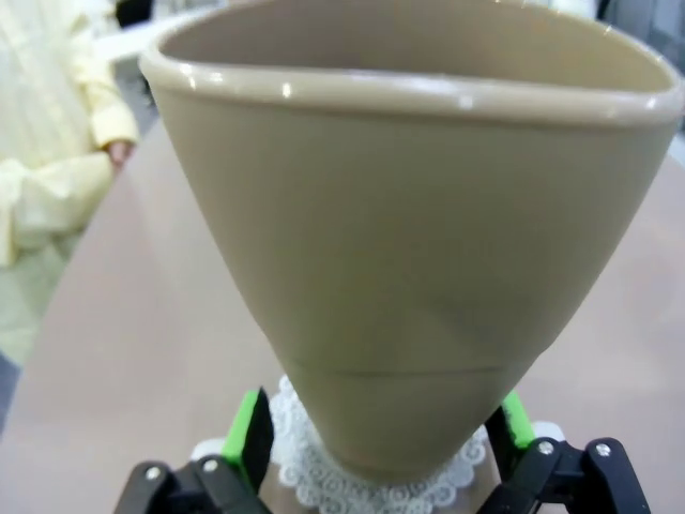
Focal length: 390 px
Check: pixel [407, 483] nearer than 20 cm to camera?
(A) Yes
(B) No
A
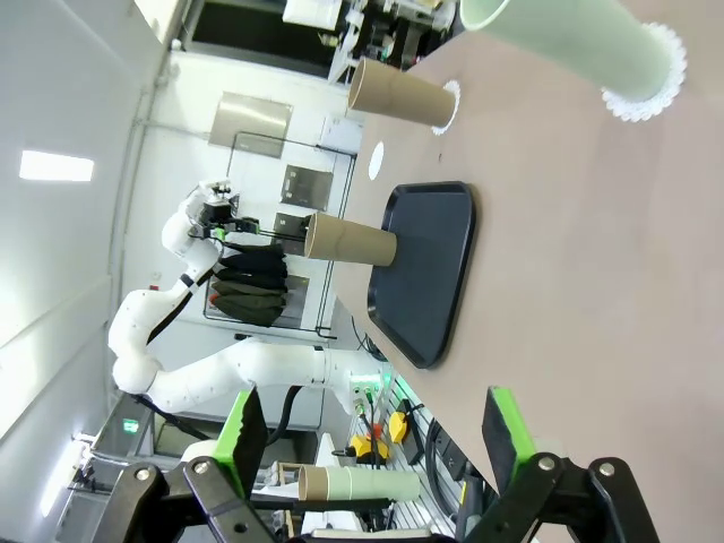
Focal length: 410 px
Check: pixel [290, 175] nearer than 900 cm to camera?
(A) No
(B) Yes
B
